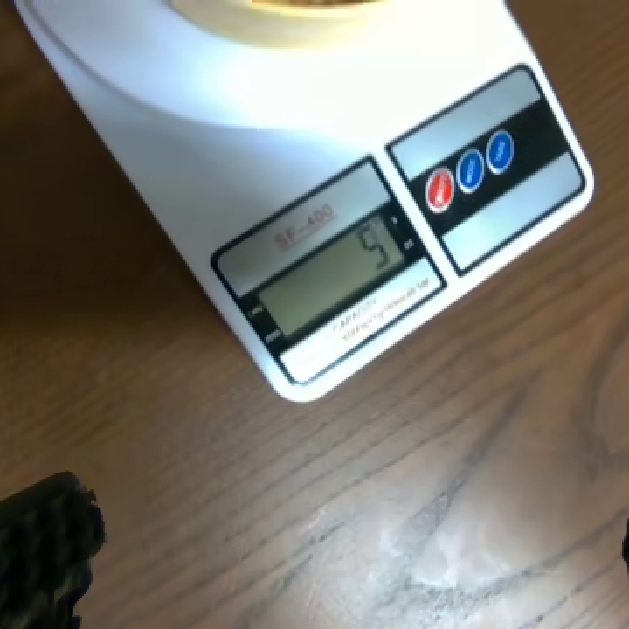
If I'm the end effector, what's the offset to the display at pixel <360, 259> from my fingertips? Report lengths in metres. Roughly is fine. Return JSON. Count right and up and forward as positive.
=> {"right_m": 0.00, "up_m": 0.00, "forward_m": 0.12}
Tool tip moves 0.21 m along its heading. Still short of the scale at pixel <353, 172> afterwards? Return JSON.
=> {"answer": false}
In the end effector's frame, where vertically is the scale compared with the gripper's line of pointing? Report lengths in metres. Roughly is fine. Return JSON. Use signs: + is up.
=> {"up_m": 0.03}
